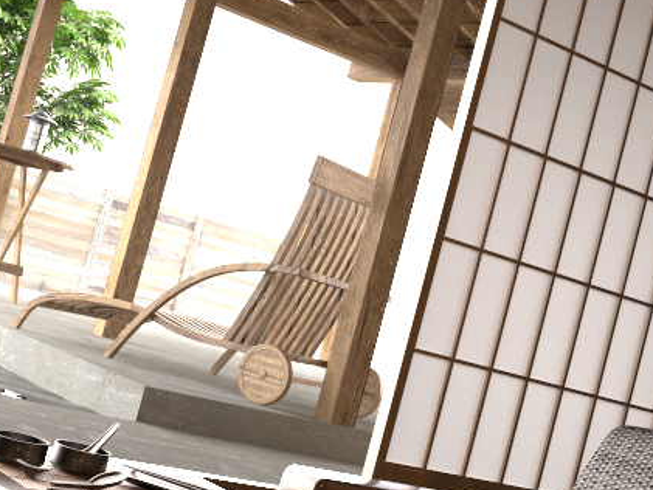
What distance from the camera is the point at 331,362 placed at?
4588 mm

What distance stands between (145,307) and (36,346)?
39cm

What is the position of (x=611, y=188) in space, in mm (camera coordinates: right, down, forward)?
(778, -154, 3709)

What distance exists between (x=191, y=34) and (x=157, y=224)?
150 inches

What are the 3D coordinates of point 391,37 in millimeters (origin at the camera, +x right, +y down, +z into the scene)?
(417, -1321, 8750)

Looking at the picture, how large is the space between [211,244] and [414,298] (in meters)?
6.71

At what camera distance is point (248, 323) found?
4727mm

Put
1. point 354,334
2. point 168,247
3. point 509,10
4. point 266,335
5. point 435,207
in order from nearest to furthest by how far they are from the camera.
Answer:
point 435,207 → point 354,334 → point 266,335 → point 509,10 → point 168,247

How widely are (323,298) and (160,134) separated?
143cm

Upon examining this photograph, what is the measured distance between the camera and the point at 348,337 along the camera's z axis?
4548 mm

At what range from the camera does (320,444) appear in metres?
4.47

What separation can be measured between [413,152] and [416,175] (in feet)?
0.26

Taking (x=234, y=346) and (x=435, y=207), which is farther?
(x=234, y=346)

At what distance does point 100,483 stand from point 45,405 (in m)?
1.99

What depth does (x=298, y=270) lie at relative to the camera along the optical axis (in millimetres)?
4525

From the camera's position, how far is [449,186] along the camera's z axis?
338 cm

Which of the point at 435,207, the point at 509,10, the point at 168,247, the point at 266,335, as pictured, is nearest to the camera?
the point at 435,207

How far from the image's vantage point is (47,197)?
928cm

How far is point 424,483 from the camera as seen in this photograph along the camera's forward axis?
3.44 metres

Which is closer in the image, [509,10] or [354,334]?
[354,334]

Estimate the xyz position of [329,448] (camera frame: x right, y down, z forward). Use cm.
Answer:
(1, 66, 449)

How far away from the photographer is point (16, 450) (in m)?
1.97
